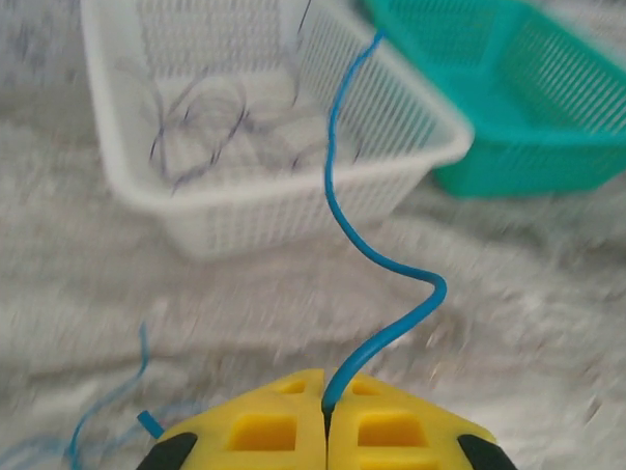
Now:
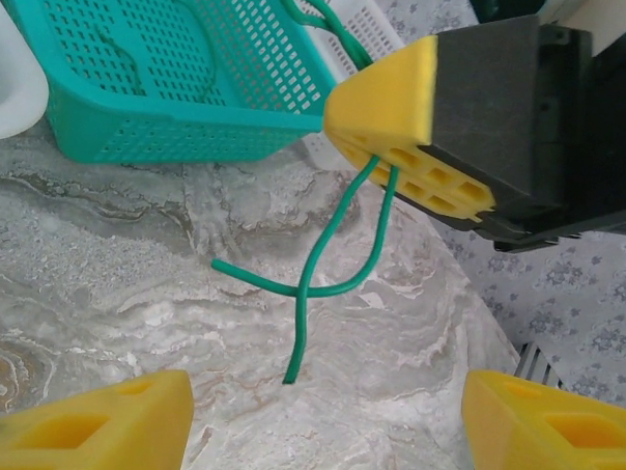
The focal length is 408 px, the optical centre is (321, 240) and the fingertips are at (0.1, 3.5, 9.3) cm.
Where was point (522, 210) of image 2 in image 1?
out of view
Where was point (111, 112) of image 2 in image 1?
[500, 144]
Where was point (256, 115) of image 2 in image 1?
[604, 135]
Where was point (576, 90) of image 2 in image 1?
out of view
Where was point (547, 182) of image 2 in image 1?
out of view
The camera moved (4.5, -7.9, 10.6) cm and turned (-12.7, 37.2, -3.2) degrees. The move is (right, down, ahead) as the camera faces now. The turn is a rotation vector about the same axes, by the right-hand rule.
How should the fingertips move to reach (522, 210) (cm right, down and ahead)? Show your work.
Same point in image 1: out of view, so can't triangulate
Depth by eye ≈ 12.8 cm
Right of the camera = (x − centre x) × depth / focal length = (522 − 321) × 12.8 / 408 = 6.3 cm
Down from the camera = (y − centre y) × depth / focal length = (210 − 240) × 12.8 / 408 = -0.9 cm
From the fingertips = (right, down, depth) − fingertips = (6.3, -0.9, 12.8) − (0.1, 3.5, 9.3) = (6.2, -4.4, 3.5) cm
Between the fingers? no
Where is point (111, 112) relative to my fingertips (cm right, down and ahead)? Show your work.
Same point in image 1: (500, 144)
Lens distortion: small
Corrected for the turn = (500, 144) rotated by (12.7, -37.2, 3.2) degrees = (233, 52)
Disparity in x = 233 − 111 = 122 px
Pixels from centre = 233 − 321 = -88 px
Depth = (focal length × move right − pixels from centre × move ahead) / disparity = (408 × 4.5 − (-88) × 10.6) / 122 = (1836 − (-932.8)) / 122 = 2768.8 / 122 = 22.7 cm
Right of the camera = (x − centre x) × depth / focal length = (111 − 321) × 22.7 / 408 = -11.7 cm
Down from the camera = (y − centre y) × depth / focal length = (112 − 240) × 22.7 / 408 = -7.1 cm
From the fingertips = (right, down, depth) − fingertips = (-11.7, -7.1, 22.7) − (0.1, 3.5, 9.3) = (-11.8, -10.6, 13.4) cm
Between the fingers? no
